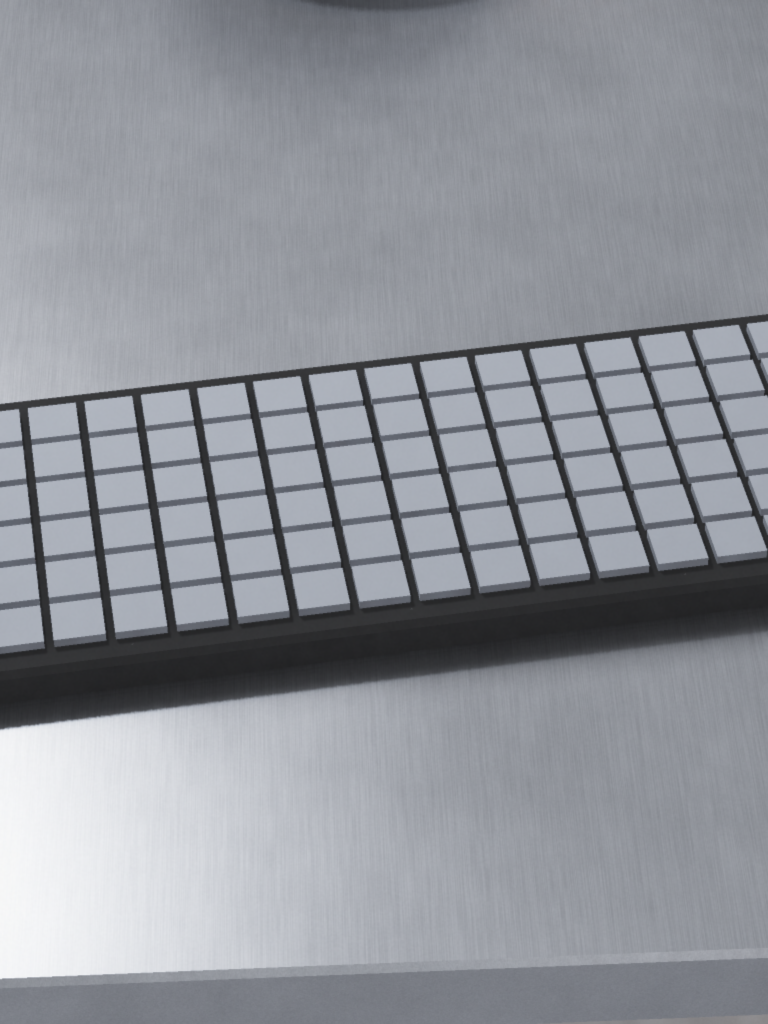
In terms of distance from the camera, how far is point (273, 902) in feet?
2.766

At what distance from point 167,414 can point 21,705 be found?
124 millimetres

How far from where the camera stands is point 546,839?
33.81 inches

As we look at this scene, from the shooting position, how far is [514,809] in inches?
34.15

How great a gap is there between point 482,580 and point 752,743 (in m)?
0.099

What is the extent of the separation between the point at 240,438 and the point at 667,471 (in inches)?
5.54

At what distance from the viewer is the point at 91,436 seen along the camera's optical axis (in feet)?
3.187

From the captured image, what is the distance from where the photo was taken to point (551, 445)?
966 mm

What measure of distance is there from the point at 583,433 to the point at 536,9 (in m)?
0.280

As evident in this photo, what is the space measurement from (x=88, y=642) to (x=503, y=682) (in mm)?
129

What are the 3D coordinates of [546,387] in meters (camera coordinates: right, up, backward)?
(0.055, 0.042, -0.983)

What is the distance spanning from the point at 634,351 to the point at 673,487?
0.069m

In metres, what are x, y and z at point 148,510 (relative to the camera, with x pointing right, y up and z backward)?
(-0.076, 0.000, -0.941)

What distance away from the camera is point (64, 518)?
3.093 ft

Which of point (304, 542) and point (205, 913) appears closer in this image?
point (205, 913)

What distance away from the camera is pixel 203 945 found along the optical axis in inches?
32.75

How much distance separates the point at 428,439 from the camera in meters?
0.965

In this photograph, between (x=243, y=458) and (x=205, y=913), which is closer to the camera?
(x=205, y=913)

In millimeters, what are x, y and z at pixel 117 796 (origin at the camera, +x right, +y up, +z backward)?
(-79, -85, -874)

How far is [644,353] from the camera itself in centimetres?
99.6
